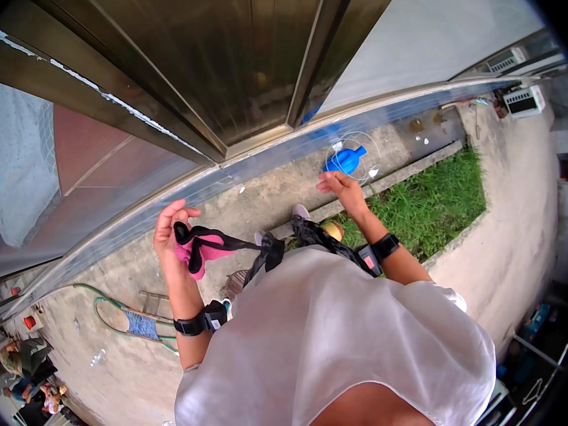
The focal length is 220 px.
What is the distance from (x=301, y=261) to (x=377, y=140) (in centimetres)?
133.1

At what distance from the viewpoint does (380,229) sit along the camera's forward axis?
1.315 feet

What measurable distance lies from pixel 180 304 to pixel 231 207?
3.660 ft

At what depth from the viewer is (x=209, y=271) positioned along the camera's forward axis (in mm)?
1416

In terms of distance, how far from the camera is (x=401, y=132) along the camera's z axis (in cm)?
140.5

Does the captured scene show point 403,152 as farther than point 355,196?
Yes

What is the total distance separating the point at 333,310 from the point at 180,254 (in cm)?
21.1

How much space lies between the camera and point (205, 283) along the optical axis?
55.03 inches

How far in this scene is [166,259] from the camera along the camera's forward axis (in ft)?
0.91

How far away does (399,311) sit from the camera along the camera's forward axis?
217 millimetres

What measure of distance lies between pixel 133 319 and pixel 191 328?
128.6 cm

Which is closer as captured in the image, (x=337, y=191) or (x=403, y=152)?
(x=337, y=191)

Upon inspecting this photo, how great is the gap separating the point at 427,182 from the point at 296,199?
1043mm

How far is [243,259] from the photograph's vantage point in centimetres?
140.8

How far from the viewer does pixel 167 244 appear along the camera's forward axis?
27.9 centimetres

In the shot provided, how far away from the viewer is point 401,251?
0.37m

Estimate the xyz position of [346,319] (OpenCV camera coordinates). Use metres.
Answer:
(0.070, 0.117, 0.213)

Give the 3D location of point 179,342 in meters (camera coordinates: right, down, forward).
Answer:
(-0.182, 0.231, 0.304)

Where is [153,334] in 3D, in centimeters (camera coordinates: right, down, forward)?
(-86.7, 82.4, 111.1)

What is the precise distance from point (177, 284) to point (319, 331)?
22.0 centimetres
